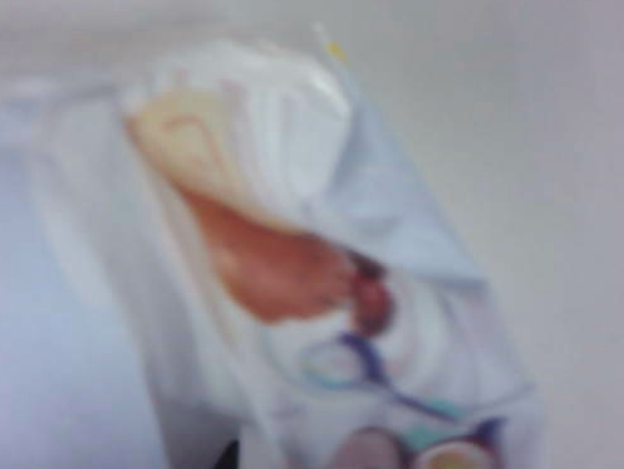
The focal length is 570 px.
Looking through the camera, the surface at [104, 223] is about 11.2 cm away.
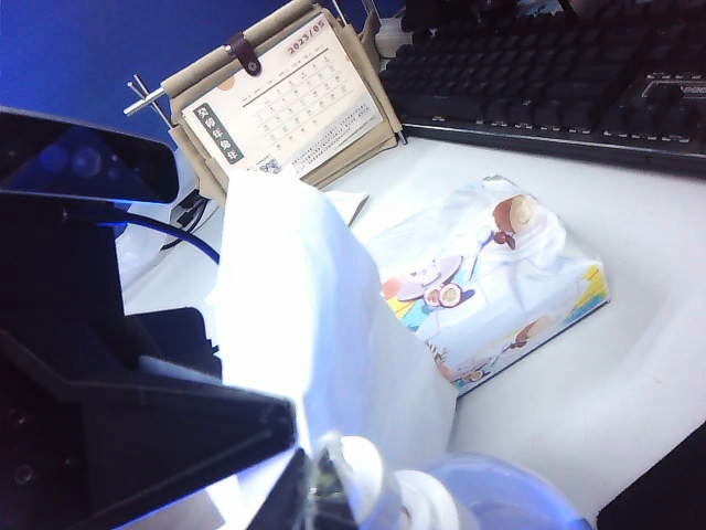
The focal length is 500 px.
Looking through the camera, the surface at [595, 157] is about 35.5 cm away.
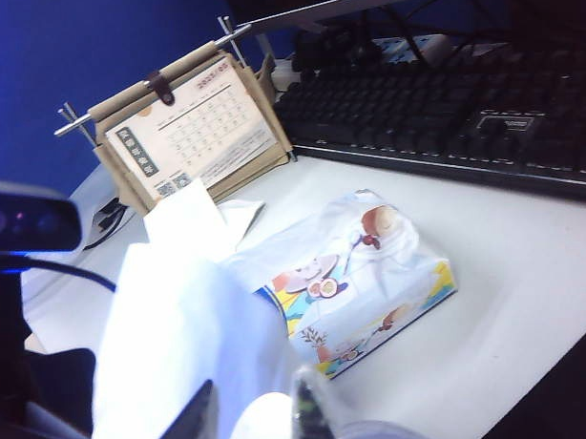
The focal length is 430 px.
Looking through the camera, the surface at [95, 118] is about 48.2 cm away.
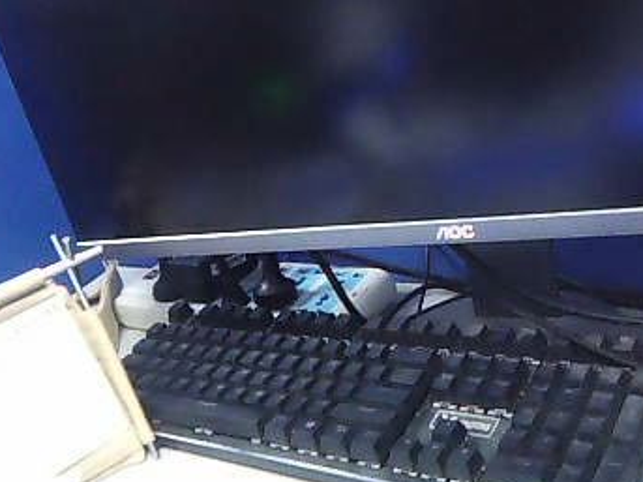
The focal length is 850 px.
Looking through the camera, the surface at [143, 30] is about 53.7 cm away.
